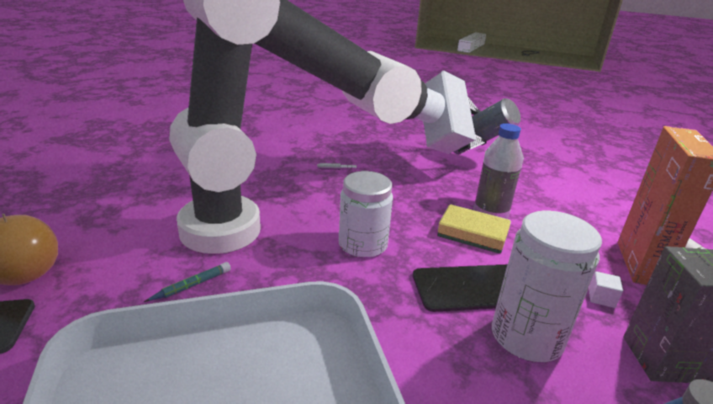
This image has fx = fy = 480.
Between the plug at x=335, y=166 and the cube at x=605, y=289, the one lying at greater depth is the plug.
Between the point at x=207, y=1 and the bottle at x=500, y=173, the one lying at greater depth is the bottle at x=500, y=173.
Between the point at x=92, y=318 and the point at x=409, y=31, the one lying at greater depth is the point at x=409, y=31.
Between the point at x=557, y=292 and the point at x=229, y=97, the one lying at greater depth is the point at x=229, y=97.
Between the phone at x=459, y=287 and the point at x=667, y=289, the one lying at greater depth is the phone at x=459, y=287.
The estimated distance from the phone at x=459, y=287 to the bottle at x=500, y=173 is 8.2 in.
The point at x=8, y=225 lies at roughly 21.1 in from the camera.
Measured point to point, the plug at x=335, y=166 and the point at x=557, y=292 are 19.6 in apart.
